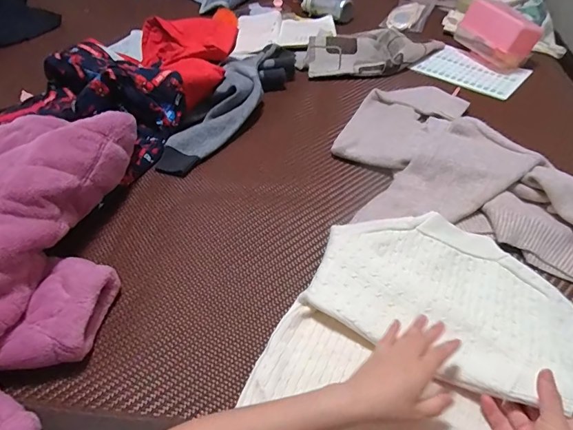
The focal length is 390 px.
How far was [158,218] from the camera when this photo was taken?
701mm

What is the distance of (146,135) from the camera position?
829mm

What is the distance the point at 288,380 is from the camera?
0.479m

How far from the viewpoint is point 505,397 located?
0.434 m

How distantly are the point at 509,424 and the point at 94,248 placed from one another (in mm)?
635

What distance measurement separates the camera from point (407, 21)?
4.206ft

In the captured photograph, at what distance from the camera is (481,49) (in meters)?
1.099

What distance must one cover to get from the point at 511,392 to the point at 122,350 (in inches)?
18.66

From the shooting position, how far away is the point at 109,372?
50.7 centimetres

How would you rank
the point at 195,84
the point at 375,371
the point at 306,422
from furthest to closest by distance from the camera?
the point at 195,84 → the point at 375,371 → the point at 306,422

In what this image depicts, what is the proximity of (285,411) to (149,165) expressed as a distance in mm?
579

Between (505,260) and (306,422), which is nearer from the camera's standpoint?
(306,422)

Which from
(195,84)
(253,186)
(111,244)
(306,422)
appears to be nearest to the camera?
(306,422)

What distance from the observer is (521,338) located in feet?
1.652

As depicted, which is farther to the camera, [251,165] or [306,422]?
[251,165]

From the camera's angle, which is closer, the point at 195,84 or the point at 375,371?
the point at 375,371

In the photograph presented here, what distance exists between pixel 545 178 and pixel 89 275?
0.732 meters

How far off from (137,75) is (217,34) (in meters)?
0.374

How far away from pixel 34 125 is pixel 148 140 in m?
0.204

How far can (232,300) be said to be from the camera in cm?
57.8

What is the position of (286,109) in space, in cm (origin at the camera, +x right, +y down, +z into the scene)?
(-0.1, -25.3, 95.0)

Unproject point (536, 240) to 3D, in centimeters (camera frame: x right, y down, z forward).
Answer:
(38.4, 4.0, 60.5)

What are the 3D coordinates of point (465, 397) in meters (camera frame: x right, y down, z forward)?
(0.208, 0.211, 0.458)
